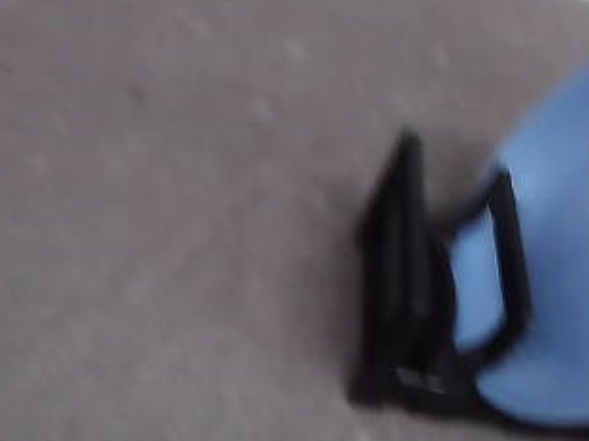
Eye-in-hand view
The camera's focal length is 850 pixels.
extra camera distance pixel <499, 134> compared to pixel <253, 257> (m):
0.13
pixel <391, 70> depth (from camera) (m):
0.61
pixel <236, 370> distance to camera (m):
0.40
